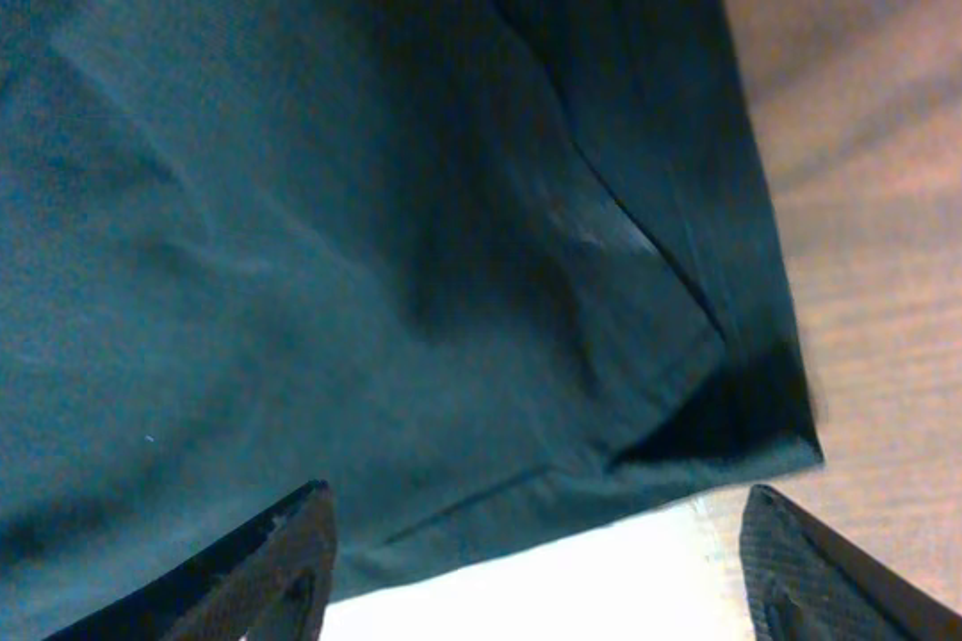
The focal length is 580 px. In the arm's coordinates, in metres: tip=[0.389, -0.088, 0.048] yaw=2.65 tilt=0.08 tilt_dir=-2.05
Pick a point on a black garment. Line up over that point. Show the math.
Black garment: pixel (378, 255)
Where the gripper would land: (539, 373)
Offset right in the picture ≈ -0.038 m
Offset up in the picture ≈ 0.032 m
Picture right, in the arm's axes = (cos(yaw), sin(yaw)) = (cos(2.65), sin(2.65)) = (-0.882, 0.472)
Picture up, in the arm's axes = (-sin(yaw), cos(yaw)) = (-0.472, -0.882)
Move = offset right × picture right + offset up × picture up = -0.038 × (-0.882, 0.472) + 0.032 × (-0.472, -0.882) = (0.018, -0.046) m
Goal = tip + move = (0.389, -0.088) + (0.018, -0.046) = (0.407, -0.134) m
Length of the move = √(0.018² + (-0.046)²) = 0.049 m
Lined up before moving (within 0.02 m)? 0.049 ≥ 0.02, so no
